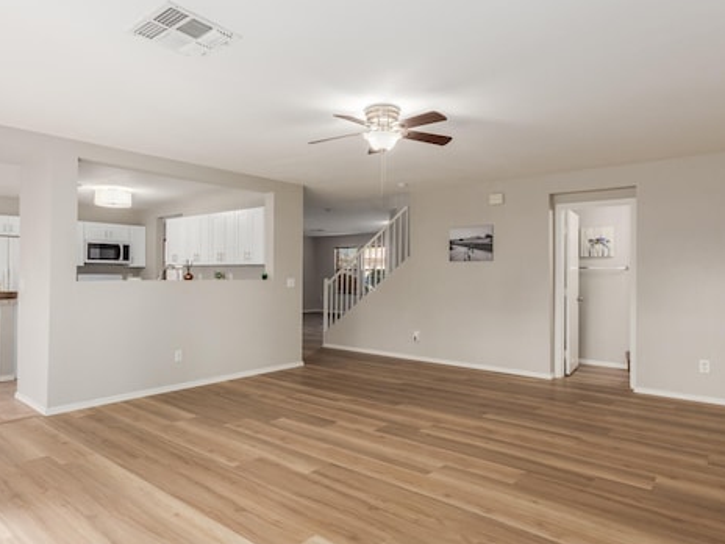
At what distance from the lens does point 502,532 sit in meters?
2.46

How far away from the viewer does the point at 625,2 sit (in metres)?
2.22

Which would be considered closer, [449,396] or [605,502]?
[605,502]

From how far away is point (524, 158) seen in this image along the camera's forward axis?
5.22 metres

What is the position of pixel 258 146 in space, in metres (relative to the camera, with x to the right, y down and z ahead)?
(-0.99, -1.19, 4.64)

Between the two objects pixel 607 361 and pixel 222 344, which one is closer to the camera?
pixel 222 344

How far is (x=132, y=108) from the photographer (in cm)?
355

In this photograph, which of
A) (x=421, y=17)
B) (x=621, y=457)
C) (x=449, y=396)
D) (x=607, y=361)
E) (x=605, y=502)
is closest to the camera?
(x=421, y=17)

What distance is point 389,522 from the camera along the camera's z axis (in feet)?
8.30

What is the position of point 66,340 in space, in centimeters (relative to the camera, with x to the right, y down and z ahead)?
(-272, 62, 440)

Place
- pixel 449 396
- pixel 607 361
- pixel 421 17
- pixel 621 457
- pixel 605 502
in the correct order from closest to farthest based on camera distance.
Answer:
1. pixel 421 17
2. pixel 605 502
3. pixel 621 457
4. pixel 449 396
5. pixel 607 361

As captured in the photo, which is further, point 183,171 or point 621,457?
point 183,171

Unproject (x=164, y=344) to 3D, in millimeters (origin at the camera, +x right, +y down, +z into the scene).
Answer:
(-2132, 784, 5207)

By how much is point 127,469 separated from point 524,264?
195 inches

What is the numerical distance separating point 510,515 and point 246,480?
156cm

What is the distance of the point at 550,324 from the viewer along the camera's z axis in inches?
240

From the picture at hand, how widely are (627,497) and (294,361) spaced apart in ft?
14.7

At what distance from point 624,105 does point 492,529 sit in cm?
297

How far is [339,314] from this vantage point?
8.54m

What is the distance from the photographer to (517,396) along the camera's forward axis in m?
5.22

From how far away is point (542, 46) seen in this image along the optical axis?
2.63m

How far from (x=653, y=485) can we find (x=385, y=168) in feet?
13.0

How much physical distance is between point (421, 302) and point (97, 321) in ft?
14.1
